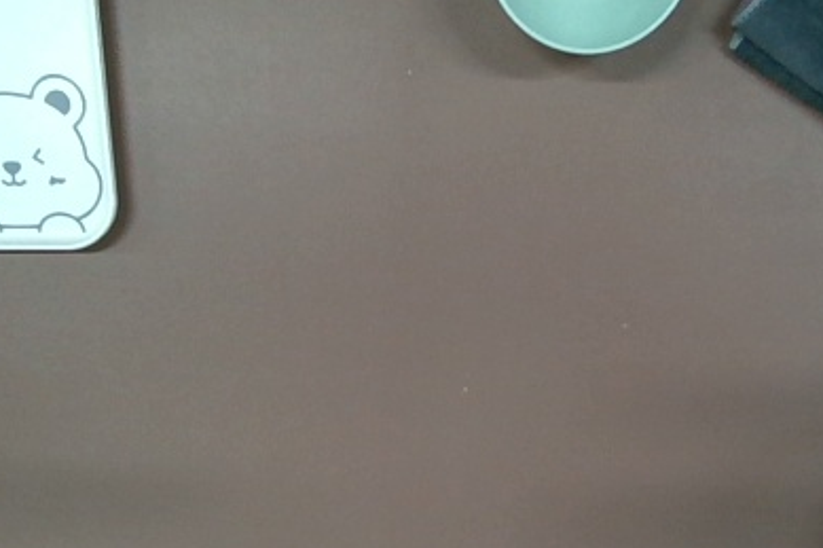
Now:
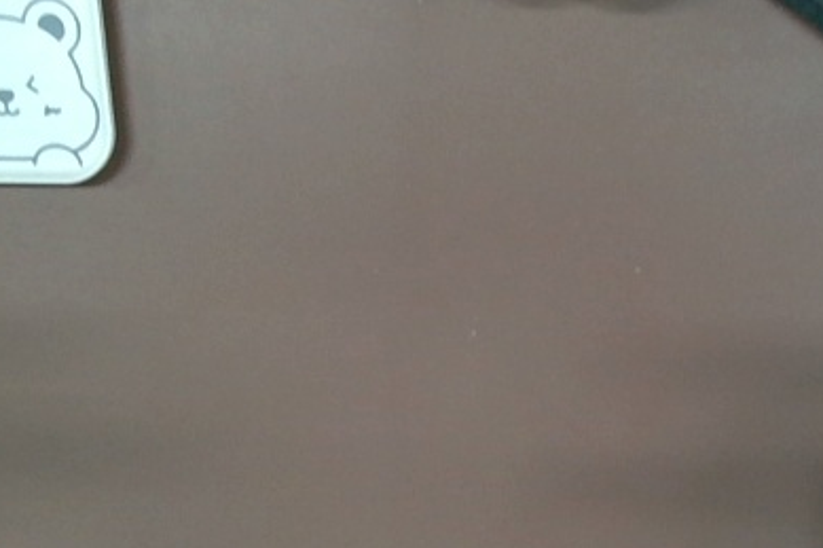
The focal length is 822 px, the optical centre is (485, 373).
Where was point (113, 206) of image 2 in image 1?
[114, 270]
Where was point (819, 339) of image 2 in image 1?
[804, 391]
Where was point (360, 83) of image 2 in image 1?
[353, 151]
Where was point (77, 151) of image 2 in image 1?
[80, 218]
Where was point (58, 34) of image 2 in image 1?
[64, 109]
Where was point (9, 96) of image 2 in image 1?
[16, 167]
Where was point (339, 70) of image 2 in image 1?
[333, 139]
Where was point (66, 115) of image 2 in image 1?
[70, 184]
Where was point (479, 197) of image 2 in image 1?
[468, 258]
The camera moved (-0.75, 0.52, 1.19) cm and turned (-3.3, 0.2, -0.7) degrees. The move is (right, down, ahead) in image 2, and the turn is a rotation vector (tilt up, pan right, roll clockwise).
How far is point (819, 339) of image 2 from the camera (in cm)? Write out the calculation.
Match in image 1: (804, 391)
Lens distortion: small
Corrected for the turn = (804, 391) rotated by (3.3, -0.2, 0.7) degrees = (801, 348)
Shift in x = 801 - 819 = -18 px
Pixels from centre = 801 - 485 = 316 px
Depth = (focal length × move right - pixels from centre × move ahead) / shift = (822 × (-0.75) - 316 × 1.19) / (-18) = (-616.5 - 376.04) / (-18) = -992.54 / (-18) = 55.1 cm
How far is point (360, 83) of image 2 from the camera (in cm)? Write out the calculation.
Match in image 1: (353, 151)
Lens distortion: small
Corrected for the turn = (353, 151) rotated by (3.3, -0.2, 0.7) degrees = (351, 98)
Shift in y = 98 - 83 = 15 px
Pixels from centre = 98 - 373 = -275 px
Depth = (focal length × move down - pixels from centre × move ahead) / shift = (822 × 0.52 - (-275) × 1.19) / 15 = (427.44 - (-327.25)) / 15 = 754.69 / 15 = 50.3 cm
